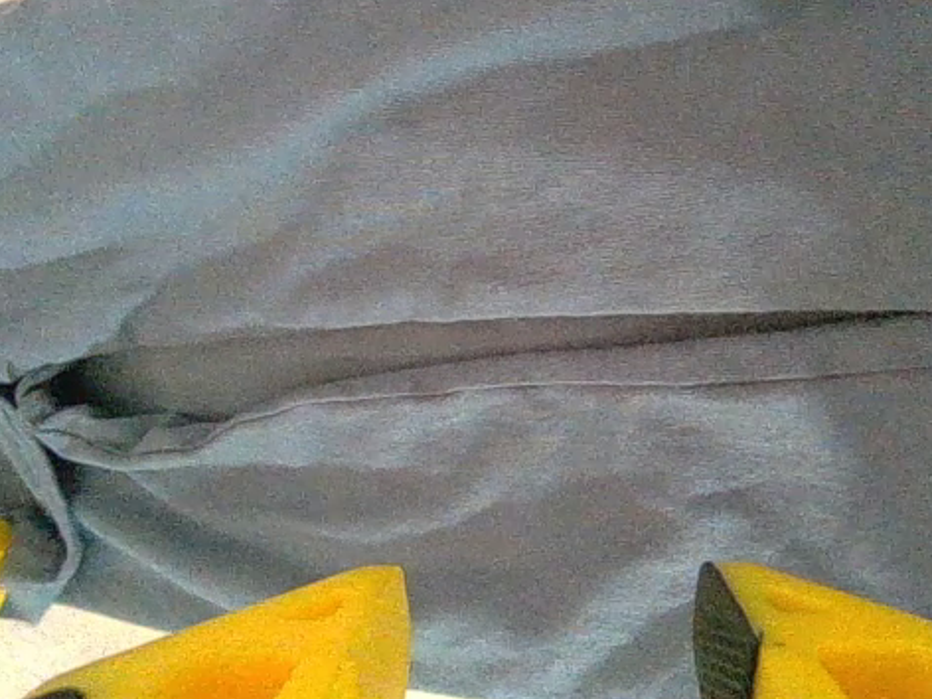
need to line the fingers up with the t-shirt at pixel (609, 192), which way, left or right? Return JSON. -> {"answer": "right"}
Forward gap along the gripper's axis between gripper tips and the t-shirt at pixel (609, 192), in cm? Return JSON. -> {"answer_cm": 10.9}
